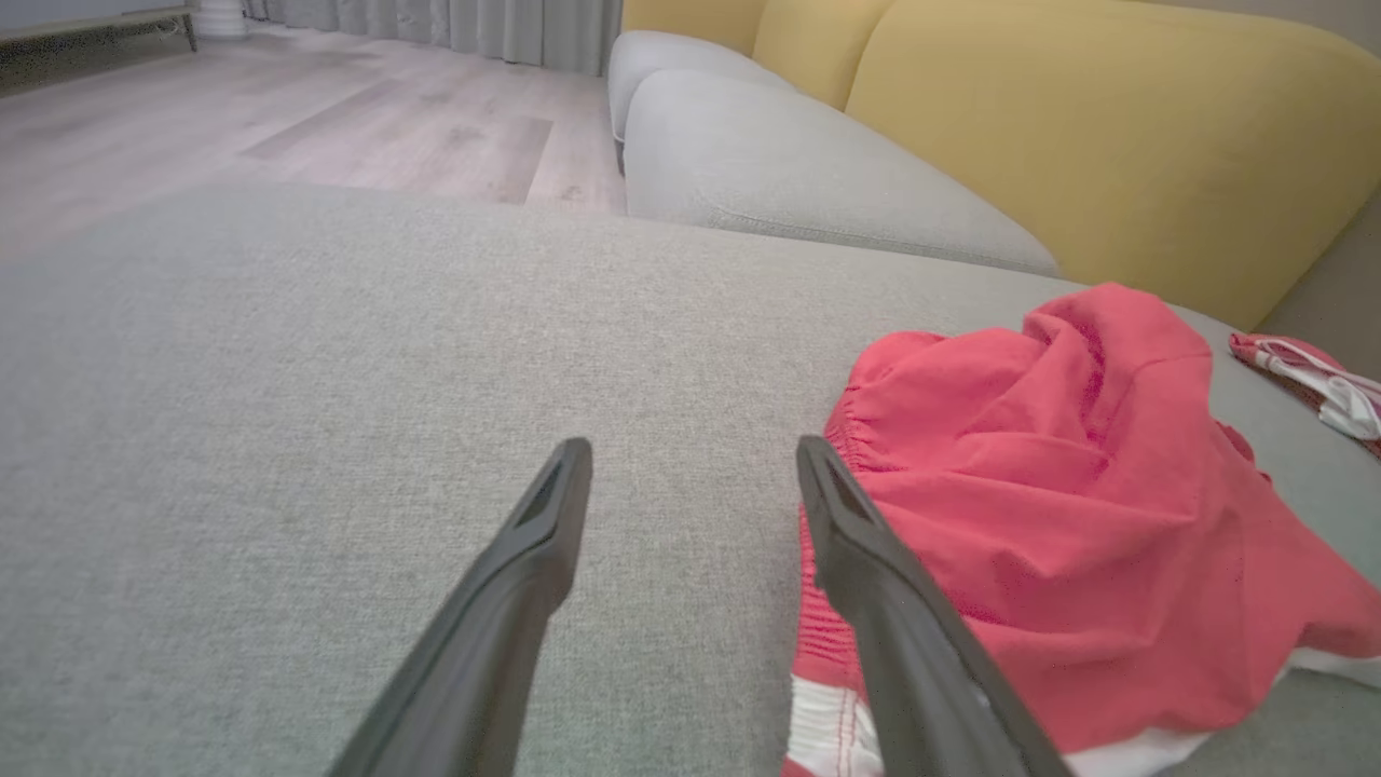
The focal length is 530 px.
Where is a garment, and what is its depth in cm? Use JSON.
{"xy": [1056, 540], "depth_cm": 15.6}
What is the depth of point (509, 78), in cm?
266.4
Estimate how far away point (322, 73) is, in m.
2.065
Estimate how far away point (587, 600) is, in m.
0.162
